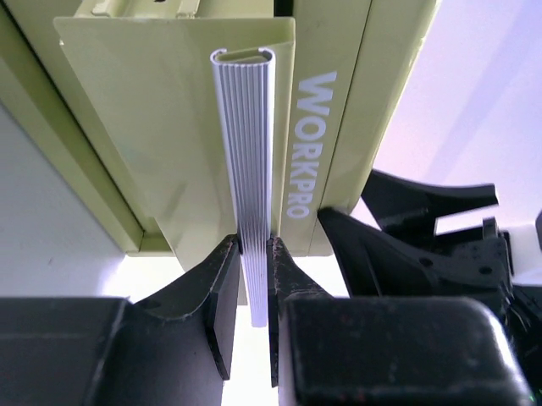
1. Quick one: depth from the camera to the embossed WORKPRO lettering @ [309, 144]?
19.6 cm
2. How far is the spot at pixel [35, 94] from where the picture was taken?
16.0 cm
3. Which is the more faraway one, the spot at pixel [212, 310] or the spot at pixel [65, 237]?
The spot at pixel [65, 237]
